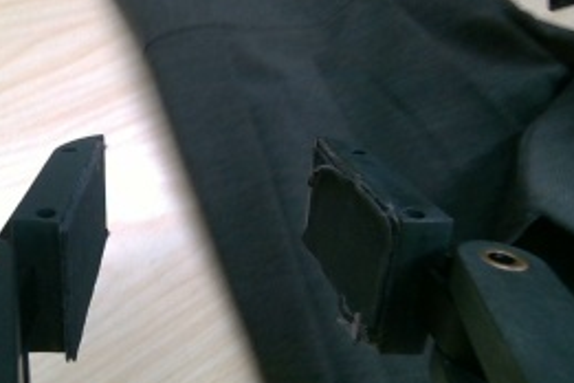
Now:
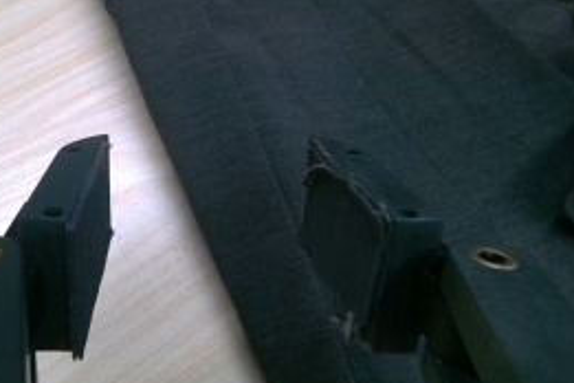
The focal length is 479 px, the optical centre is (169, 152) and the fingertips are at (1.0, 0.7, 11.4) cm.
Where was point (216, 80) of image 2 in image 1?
[239, 130]
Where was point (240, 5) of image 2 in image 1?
[262, 64]
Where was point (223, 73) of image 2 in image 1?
[245, 125]
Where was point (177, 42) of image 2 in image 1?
[206, 93]
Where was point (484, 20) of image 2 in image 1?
[475, 91]
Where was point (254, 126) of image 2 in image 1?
[270, 175]
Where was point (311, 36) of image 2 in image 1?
[320, 99]
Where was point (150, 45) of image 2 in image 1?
[183, 94]
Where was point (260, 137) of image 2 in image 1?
[274, 184]
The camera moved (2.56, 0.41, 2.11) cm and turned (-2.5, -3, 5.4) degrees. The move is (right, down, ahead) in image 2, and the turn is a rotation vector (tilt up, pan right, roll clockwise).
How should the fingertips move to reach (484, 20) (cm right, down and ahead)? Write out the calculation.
Same point in image 1: (475, 91)
Lens distortion: small
With the camera's turn undone = (475, 91) rotated by (2.5, 3, -5.4) degrees = (506, 36)
Parallax in x = 506 - 484 = 22 px
Pixels from centre = 506 - 169 = 337 px
Depth = (focal length * move right - pixels from centre * move ahead) / parallax = (479 * 2.56 - 337 * 2.11) / 22 = (1226.24 - 711.07) / 22 = 515.17 / 22 = 23.4 cm
Right of the camera ≈ 15.6 cm
Down from the camera ≈ -6.4 cm
From the fingertips = (right, down, depth) - fingertips = (15.6, -6.4, 23.4) - (1.0, 0.7, 11.4) = (14.6, -7.1, 12.0) cm
Is that point where the fingertips would close? no
